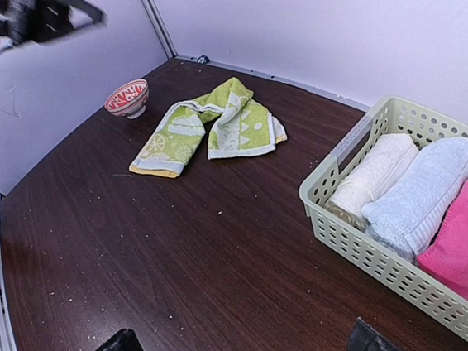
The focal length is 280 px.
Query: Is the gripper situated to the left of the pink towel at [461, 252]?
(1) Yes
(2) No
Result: (1)
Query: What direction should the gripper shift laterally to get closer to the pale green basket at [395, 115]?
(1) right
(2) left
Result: (1)
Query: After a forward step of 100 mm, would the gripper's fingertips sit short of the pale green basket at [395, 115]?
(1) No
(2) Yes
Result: (2)
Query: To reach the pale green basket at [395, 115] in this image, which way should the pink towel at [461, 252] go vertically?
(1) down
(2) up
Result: (2)
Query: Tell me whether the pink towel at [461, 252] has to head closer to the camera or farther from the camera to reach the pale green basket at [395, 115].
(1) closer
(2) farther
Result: (2)
